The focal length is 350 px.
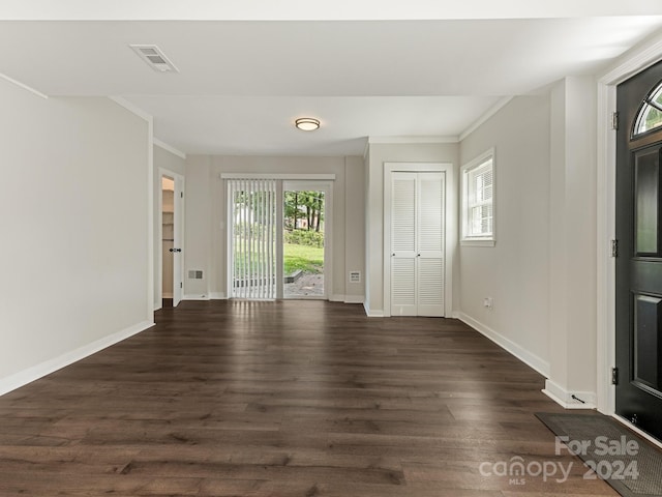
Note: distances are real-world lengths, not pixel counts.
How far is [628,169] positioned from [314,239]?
5.07m

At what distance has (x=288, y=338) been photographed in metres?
4.03

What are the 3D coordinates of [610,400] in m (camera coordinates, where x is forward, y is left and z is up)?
(2.26, -1.81, -0.98)

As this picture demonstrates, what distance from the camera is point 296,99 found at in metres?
3.76

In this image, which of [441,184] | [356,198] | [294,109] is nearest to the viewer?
[294,109]

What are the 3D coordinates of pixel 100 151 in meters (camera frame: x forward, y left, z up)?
(3.57, 2.34, 0.99)

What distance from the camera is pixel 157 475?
5.44 feet

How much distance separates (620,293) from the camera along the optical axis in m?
2.20

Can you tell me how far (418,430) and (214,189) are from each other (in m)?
5.64

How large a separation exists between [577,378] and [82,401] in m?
3.40

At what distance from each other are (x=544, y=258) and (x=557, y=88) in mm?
1318

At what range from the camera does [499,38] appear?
193cm

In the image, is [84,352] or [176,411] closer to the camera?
[176,411]

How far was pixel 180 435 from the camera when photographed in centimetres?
200

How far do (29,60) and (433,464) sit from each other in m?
3.35

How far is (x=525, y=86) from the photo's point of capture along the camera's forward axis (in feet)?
8.32

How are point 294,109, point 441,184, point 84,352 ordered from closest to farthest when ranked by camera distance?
1. point 84,352
2. point 294,109
3. point 441,184

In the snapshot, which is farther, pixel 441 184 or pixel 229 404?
pixel 441 184

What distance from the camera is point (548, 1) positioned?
68.7 inches

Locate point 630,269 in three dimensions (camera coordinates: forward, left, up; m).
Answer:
(2.11, -1.81, -0.13)

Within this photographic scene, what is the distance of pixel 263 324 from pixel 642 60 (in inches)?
170

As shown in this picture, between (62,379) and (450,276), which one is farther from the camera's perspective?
(450,276)

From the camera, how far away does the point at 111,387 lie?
104 inches
